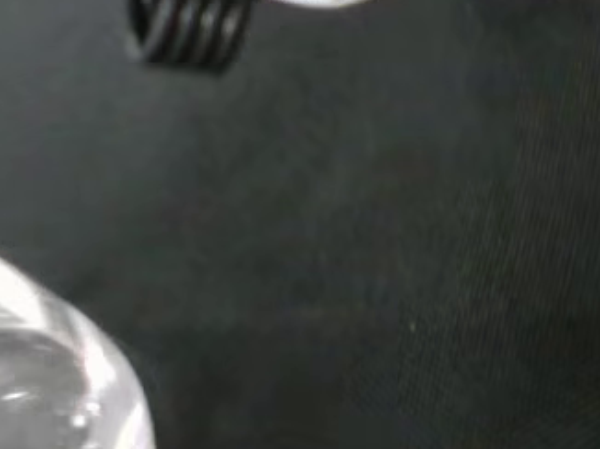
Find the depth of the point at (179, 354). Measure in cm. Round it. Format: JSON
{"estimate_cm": 15}

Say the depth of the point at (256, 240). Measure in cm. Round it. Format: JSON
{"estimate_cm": 15}

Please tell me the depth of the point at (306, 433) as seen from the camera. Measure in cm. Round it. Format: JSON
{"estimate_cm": 13}

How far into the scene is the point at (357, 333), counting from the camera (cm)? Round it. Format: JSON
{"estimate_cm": 14}

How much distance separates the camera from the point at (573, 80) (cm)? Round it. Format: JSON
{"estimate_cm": 14}

